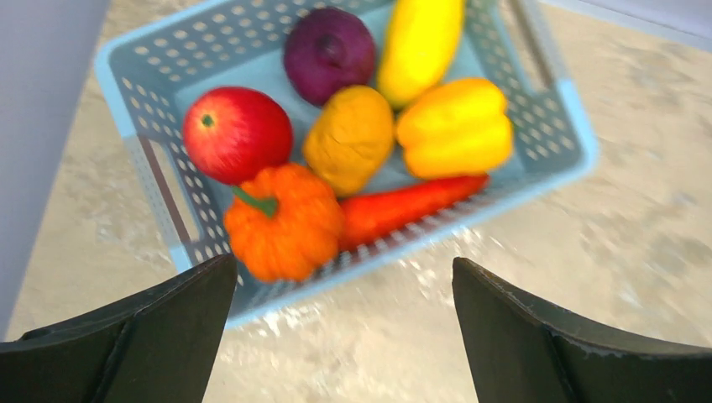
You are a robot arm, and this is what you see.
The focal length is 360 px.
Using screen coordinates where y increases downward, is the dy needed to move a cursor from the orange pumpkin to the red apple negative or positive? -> Negative
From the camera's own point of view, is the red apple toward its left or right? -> Left
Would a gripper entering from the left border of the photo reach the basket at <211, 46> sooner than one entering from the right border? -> Yes
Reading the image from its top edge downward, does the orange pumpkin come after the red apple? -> Yes
